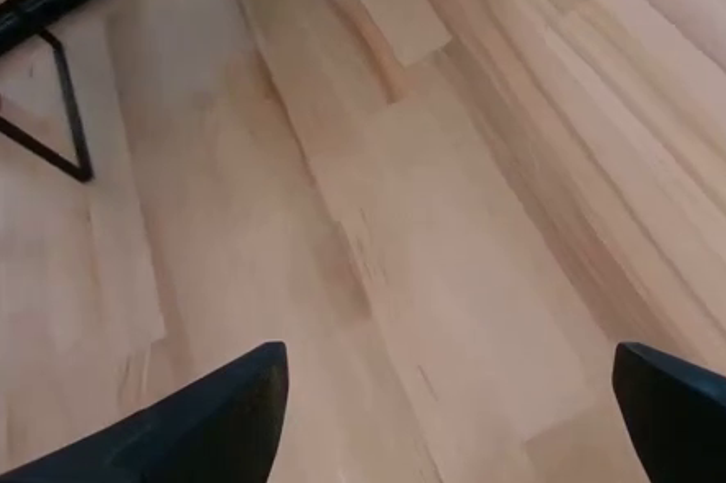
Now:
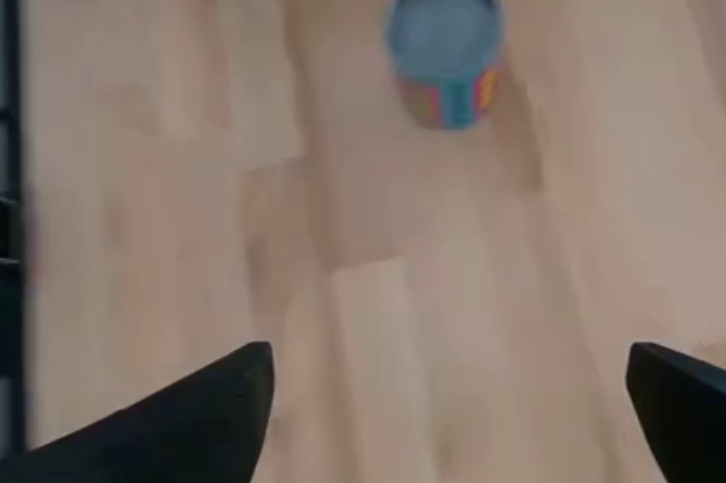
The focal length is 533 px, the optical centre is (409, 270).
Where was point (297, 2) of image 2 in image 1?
[152, 203]
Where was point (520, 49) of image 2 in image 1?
[332, 192]
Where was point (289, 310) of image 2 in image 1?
out of view
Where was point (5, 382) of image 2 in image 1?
out of view
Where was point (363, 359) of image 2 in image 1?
out of view
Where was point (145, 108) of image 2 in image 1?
[38, 327]
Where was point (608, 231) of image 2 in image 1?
[432, 335]
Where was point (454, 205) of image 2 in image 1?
[295, 346]
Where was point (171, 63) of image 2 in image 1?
[58, 281]
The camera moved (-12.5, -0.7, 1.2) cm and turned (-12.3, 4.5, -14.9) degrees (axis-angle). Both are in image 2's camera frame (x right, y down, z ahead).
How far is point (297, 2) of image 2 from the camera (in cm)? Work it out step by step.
In image 1: (152, 203)
Lens distortion: small
Without the rotation = (152, 203) rotated by (12.3, -4.5, 14.9) degrees = (124, -2)
Parallax in x = 124 - 297 = -173 px
Pixels from centre = 124 - 409 = -285 px
Depth = (focal length * move right - pixels from centre * move ahead) / parallax = (533 * (-12.5) - (-285) * 1.2) / (-173) = (-6662.5 - (-342)) / (-173) = -6320.5 / (-173) = 36.5 cm
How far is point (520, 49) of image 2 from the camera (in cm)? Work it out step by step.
In image 1: (332, 192)
Lens distortion: small
Without the rotation = (332, 192) rotated by (12.3, -4.5, 14.9) degrees = (323, 44)
Parallax in x = 323 - 520 = -197 px
Pixels from centre = 323 - 409 = -86 px
Depth = (focal length * move right - pixels from centre * move ahead) / parallax = (533 * (-12.5) - (-86) * 1.2) / (-197) = (-6662.5 - (-103.2)) / (-197) = -6559.3 / (-197) = 33.3 cm
